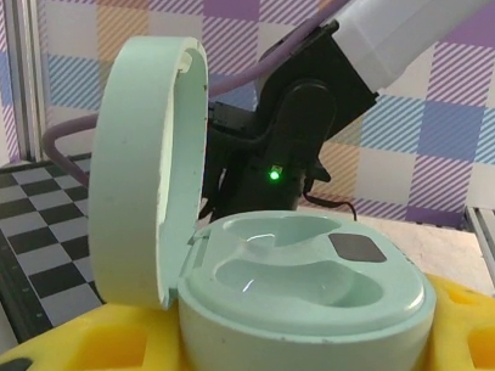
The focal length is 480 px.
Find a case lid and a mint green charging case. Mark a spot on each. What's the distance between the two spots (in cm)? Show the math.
Case lid: at (151, 130), depth ≈ 5.7 cm
Mint green charging case: at (307, 313), depth ≈ 5.8 cm
Gap in the image plane ≈ 2.9 cm
Depth gap = 5.8 - 5.7 = 0.1 cm
Distance = √(gap in the image plane² + depth gap²) = √(2.9² + 0.1²) = 2.9 cm
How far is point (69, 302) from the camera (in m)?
0.410
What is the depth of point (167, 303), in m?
0.068
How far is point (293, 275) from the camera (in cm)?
7.2
